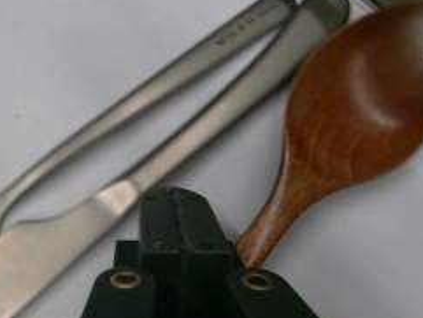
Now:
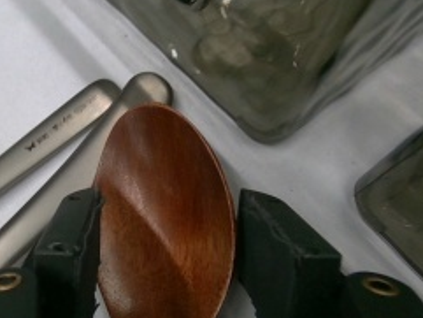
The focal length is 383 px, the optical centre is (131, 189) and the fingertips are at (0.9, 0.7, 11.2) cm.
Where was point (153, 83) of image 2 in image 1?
out of view
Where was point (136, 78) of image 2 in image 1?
out of view
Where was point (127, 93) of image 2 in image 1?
[308, 2]
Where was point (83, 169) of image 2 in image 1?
[278, 60]
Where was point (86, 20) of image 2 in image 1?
out of view
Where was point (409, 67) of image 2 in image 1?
out of view
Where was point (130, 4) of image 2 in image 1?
out of view
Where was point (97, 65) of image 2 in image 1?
out of view
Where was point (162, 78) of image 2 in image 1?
out of view
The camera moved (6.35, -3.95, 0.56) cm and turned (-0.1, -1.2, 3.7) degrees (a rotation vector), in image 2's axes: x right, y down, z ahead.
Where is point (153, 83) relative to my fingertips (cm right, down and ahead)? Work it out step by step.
In image 1: out of view, so can't triangulate
Estimated depth ≈ 12.7 cm
Right of the camera = (x - centre x) * depth / focal length = (153 - 131) * 12.7 / 383 = 0.7 cm
Down from the camera = (y - centre y) * depth / focal length = (83 - 189) * 12.7 / 383 = -3.5 cm
Offset = (right, down, depth) - fingertips = (0.7, -3.5, 12.7) - (0.9, 0.7, 11.2) = (-0.2, -4.2, 1.5) cm
Would closing now pinch that exact spot? no
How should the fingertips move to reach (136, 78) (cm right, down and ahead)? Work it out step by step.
In image 1: out of view, so can't triangulate
Estimated depth ≈ 12.9 cm
Right of the camera = (x - centre x) * depth / focal length = (136 - 131) * 12.9 / 383 = 0.2 cm
Down from the camera = (y - centre y) * depth / focal length = (78 - 189) * 12.9 / 383 = -3.7 cm
Offset = (right, down, depth) - fingertips = (0.2, -3.7, 12.9) - (0.9, 0.7, 11.2) = (-0.7, -4.4, 1.7) cm
Would closing now pinch that exact spot? no
